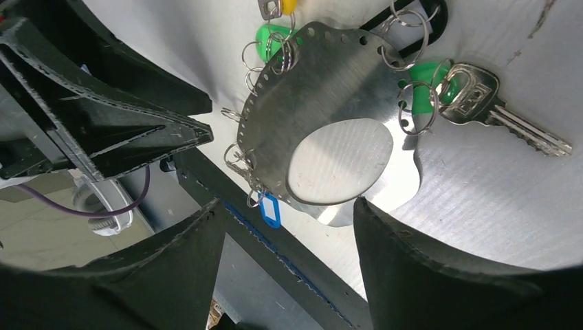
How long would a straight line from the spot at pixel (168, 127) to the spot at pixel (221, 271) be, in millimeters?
410 millimeters

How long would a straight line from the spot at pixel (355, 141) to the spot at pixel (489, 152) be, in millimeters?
68 millimeters

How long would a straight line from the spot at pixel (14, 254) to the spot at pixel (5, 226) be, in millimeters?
240 millimeters

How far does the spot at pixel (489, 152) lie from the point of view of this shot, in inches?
5.1 inches

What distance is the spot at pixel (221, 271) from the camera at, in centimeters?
54.7 centimeters

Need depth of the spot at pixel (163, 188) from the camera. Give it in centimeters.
52.0 centimeters

